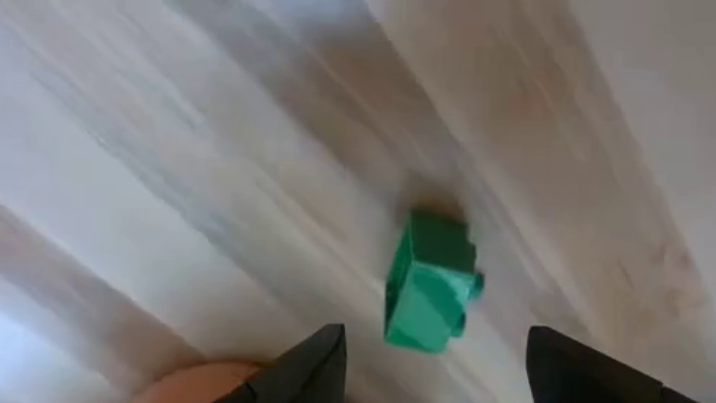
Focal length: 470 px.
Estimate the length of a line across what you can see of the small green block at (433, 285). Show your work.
Real size ~ 4.7 cm
Edges: (412, 348), (456, 218)
Apparent size = sqrt((456 - 412)**2 + (348 - 218)**2) = 137 px
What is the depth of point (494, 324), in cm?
18.9
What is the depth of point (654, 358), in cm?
20.2
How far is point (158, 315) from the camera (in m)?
0.183
